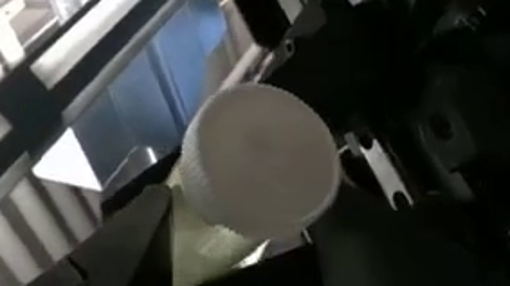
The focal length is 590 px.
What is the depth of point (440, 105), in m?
0.155
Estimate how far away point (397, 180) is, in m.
0.170
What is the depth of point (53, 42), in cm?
134.2
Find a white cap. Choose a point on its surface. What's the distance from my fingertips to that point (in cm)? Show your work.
Where the fingertips would meet: at (245, 210), depth ≈ 11.0 cm
White cap: at (260, 168), depth ≈ 9.4 cm
Forward = object depth - fingertip depth = 9.4 - 11.0 = -1.6 cm
Right of the fingertips ≈ 0.1 cm
Down from the fingertips ≈ -0.9 cm
Straight-line distance = sqrt(forward^2 + right^2 + down^2) = sqrt((-1.6)^2 + 0.1^2 + (-0.9)^2) = 1.8 cm
